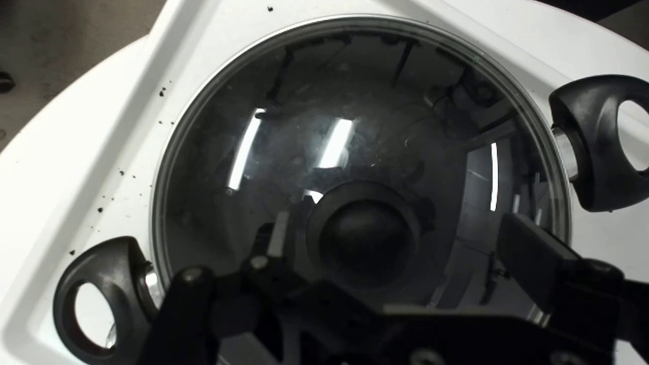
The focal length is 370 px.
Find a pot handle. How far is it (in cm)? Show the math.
Pixel: (611, 185)
Endpoints: (599, 75), (599, 211)
Apparent size = 211 − 75 = 136 px
Physical size ≈ 8.1 cm
Depth = focal length × physical size ÷ apparent size = 370 × 8.1 ÷ 136 = 22.0 cm
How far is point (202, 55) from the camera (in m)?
0.34
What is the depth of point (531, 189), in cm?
22.7
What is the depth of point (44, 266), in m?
0.35
